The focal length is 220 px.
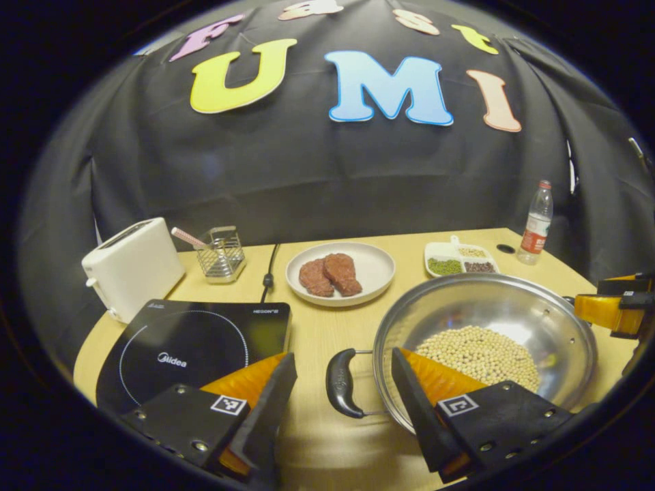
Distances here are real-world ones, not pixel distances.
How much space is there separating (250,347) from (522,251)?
0.59 meters

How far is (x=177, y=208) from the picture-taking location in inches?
22.18

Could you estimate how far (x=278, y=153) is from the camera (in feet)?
1.68

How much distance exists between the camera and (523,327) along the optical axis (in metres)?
0.19

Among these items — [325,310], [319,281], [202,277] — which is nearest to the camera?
[325,310]

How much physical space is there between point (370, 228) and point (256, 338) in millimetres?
483

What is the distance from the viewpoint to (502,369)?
155mm

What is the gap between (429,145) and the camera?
1.629 ft

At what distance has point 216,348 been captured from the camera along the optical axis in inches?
8.26

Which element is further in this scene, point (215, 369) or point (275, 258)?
point (275, 258)

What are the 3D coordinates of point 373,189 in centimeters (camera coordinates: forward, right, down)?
(56.5, 12.3, -17.4)

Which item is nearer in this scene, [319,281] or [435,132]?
[319,281]

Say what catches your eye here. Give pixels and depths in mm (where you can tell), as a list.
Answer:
- water bottle [535,224]
- power cable [269,276]
- black induction cooktop [195,341]: 217 mm
- steel pot [488,303]: 237 mm
- wire utensil holder [220,254]
- white toaster [134,266]

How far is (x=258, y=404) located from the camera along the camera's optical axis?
0.08m

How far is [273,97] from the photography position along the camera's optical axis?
0.43 m

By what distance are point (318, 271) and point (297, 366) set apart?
0.728 feet

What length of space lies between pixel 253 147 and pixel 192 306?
1.485 feet

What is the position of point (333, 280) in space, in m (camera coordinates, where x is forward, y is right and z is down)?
(0.389, 0.011, 0.072)
